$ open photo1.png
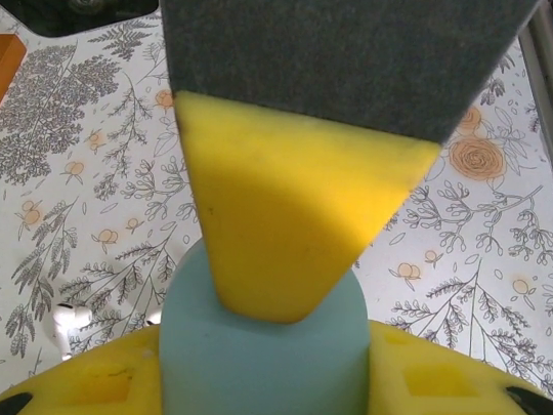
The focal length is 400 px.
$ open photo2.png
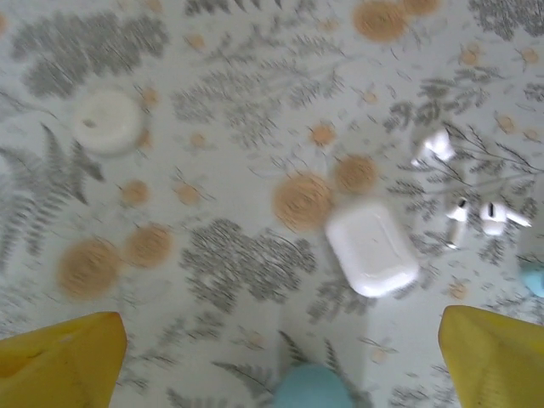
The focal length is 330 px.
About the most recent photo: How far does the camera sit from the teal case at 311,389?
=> 16.8 cm
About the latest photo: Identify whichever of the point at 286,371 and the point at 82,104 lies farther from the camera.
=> The point at 82,104
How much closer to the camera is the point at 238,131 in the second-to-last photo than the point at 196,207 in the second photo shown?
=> 17.8 cm
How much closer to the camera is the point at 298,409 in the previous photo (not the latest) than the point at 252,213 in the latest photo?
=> 15.1 cm
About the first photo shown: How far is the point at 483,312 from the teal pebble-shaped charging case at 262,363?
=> 21.9 cm
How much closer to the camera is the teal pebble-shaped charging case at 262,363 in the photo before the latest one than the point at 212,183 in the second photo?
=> 16.0 cm
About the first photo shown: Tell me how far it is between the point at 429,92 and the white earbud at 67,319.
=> 25.0 cm
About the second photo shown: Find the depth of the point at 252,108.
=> 25.0 cm
